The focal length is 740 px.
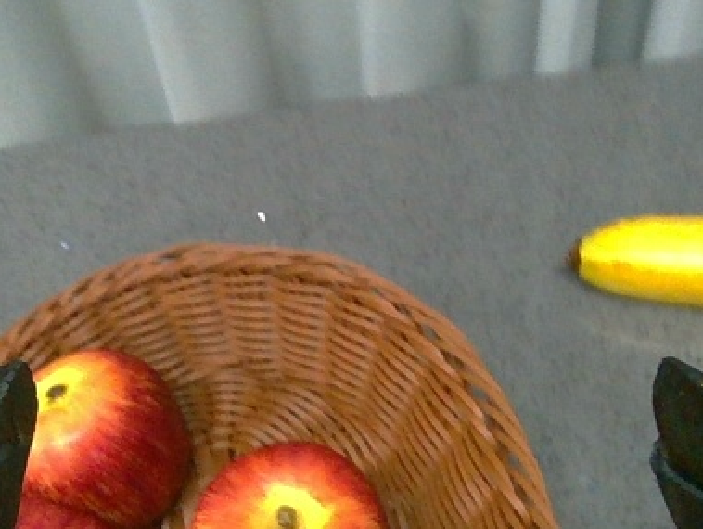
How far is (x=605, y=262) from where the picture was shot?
0.37 metres

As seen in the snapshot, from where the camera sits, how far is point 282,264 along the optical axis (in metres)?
0.32

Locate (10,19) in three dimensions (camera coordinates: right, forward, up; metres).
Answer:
(-0.234, 0.476, 0.168)

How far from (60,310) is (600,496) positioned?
23.8 cm

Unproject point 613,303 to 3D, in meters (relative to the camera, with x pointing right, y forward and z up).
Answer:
(0.128, 0.383, -0.019)

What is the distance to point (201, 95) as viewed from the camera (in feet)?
1.70

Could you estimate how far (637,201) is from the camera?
43.5 centimetres

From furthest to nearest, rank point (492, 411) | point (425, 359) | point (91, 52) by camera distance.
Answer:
1. point (91, 52)
2. point (425, 359)
3. point (492, 411)

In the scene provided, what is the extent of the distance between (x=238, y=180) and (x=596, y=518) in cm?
28.5

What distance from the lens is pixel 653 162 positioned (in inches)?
17.99

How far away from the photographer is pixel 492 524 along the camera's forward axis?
252mm

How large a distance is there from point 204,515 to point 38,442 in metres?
0.07

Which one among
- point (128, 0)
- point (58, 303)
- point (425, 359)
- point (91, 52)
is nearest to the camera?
point (425, 359)

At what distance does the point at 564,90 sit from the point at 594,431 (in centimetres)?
27.0

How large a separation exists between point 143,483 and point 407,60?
35.0cm

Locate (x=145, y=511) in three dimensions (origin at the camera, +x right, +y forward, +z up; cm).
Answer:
(-7.7, 27.4, -9.2)

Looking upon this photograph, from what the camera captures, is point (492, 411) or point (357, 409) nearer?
point (492, 411)

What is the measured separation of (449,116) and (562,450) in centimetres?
25.8

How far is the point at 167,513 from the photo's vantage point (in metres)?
0.30

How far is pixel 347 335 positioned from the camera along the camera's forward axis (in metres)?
0.32

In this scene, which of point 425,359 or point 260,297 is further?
point 260,297

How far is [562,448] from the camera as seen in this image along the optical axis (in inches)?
12.95

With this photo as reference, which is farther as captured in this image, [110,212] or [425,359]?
[110,212]
